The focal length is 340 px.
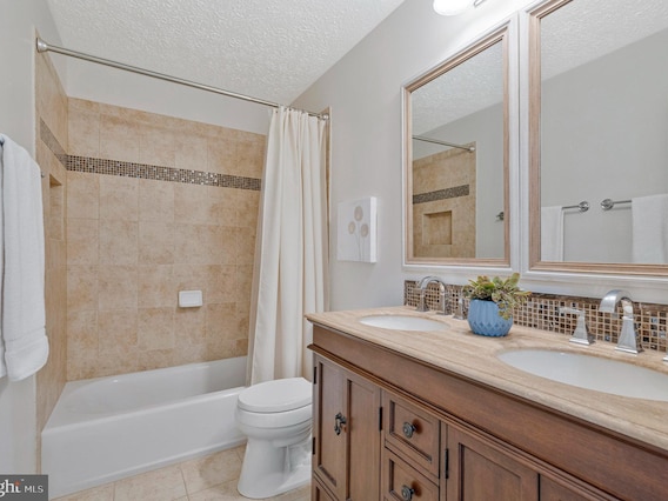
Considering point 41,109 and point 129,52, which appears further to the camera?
point 129,52

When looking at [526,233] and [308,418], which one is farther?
[308,418]

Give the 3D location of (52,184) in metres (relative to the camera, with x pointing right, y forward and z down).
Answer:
(-1.67, 2.05, -0.39)

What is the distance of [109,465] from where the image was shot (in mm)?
1810

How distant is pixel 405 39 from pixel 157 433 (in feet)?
8.26

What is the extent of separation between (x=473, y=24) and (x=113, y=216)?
8.20 feet

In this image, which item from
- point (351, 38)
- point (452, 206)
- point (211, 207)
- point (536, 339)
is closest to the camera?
point (536, 339)

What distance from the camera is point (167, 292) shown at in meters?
2.62

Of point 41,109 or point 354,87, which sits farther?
point 354,87

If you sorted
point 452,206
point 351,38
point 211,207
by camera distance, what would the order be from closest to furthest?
point 452,206 → point 351,38 → point 211,207

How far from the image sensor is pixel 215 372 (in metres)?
2.70

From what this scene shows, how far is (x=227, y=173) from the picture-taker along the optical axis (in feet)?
9.38

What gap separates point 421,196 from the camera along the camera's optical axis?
1.66m

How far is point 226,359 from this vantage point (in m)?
2.78

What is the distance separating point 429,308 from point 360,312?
324mm

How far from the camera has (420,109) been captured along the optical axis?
166 cm

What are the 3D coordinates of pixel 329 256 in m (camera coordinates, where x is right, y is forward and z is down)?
(-0.02, 2.45, 0.05)

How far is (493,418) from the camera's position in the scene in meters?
0.71

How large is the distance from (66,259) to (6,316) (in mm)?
1406

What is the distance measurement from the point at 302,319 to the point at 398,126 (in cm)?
137

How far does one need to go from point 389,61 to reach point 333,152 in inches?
27.8

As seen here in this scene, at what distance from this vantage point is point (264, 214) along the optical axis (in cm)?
227

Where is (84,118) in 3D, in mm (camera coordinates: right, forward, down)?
(-1715, 2379, -910)
